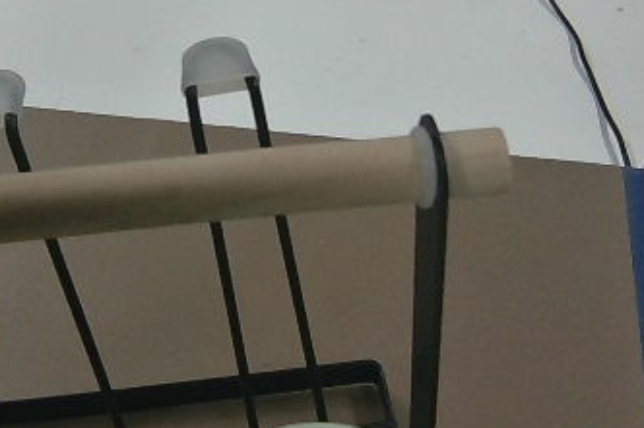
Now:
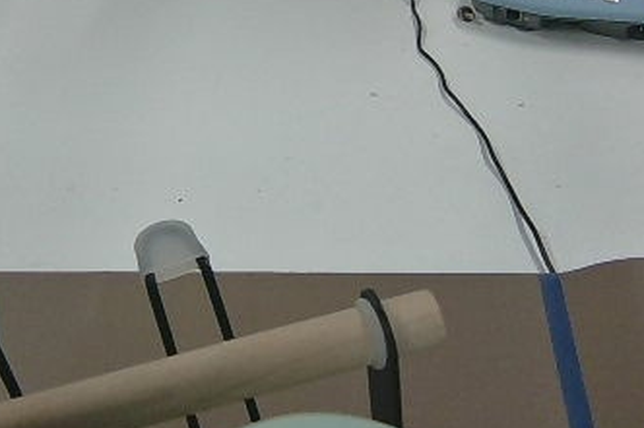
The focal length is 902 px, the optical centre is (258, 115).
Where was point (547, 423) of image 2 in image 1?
[615, 315]
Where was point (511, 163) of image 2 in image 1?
[601, 67]
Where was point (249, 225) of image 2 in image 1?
[315, 102]
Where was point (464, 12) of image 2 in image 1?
out of view
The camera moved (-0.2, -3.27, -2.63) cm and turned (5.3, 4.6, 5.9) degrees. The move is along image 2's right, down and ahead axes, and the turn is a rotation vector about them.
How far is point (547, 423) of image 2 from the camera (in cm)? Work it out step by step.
Match in image 1: (615, 315)
Lens distortion: small
With the camera's turn undone = (615, 315) rotated by (-5.3, -4.6, -5.9) degrees = (563, 363)
Shift in y = 363 − 423 = -60 px
Pixels from centre = 363 − 115 = 248 px
Depth = (focal length × move down − pixels from centre × move ahead) ÷ shift = (902 × (-3.27) − 248 × (-2.63)) ÷ (-60) = (-2949.54 − (-652.24)) ÷ (-60) = -2297.3 ÷ (-60) = 38.3 cm
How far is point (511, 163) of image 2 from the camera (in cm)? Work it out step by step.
Match in image 1: (601, 67)
Lens distortion: small
With the camera's turn undone = (601, 67) rotated by (-5.3, -4.6, -5.9) degrees = (518, 120)
Shift in y = 120 − 163 = -43 px
Pixels from centre = 120 − 115 = 5 px
Depth = (focal length × move down − pixels from centre × move ahead) ÷ shift = (902 × (-3.27) − 5 × (-2.63)) ÷ (-43) = (-2949.54 − (-13.15)) ÷ (-43) = -2936.39 ÷ (-43) = 68.3 cm
